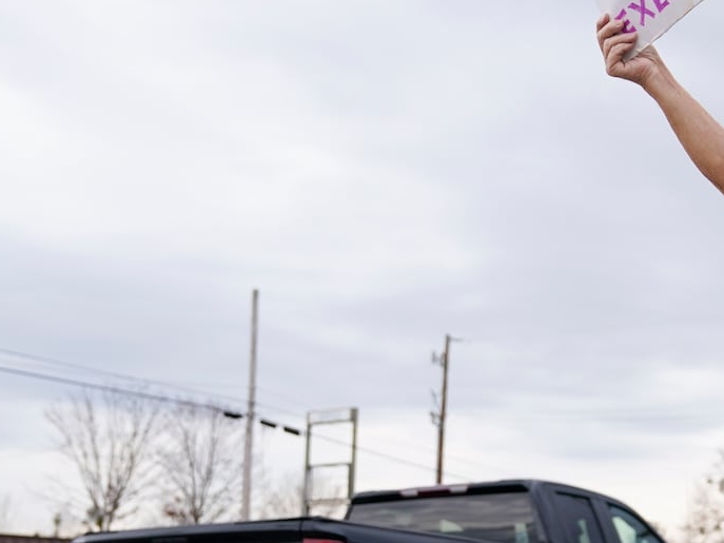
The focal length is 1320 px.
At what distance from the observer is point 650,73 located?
134 inches

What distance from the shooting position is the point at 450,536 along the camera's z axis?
24.3ft

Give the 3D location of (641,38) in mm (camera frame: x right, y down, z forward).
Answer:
(755, -633, 3530)

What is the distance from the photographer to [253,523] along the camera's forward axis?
6.54 m

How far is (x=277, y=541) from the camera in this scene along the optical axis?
6458 millimetres

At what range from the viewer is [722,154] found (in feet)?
10.3

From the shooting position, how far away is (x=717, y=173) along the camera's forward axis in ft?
10.3

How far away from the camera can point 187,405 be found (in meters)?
46.8

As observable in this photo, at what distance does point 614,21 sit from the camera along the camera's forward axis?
3.56m

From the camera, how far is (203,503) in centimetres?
4735
